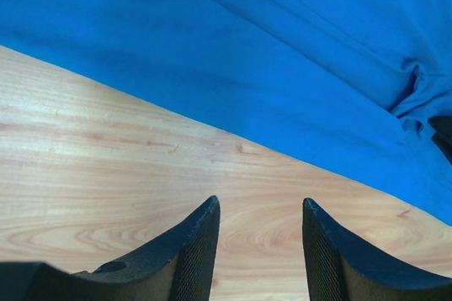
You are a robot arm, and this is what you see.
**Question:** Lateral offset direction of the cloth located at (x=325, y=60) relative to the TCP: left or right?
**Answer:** right

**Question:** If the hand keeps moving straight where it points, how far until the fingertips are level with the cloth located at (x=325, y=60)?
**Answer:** about 17.8 cm

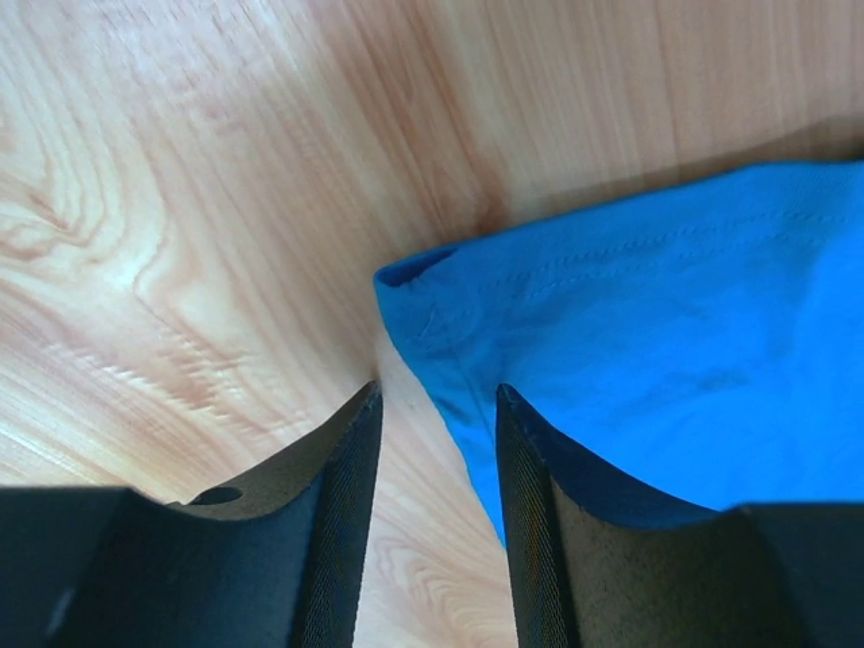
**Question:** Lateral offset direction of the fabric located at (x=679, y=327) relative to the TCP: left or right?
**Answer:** right

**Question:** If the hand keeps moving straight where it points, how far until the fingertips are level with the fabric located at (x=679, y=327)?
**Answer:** about 1.6 cm

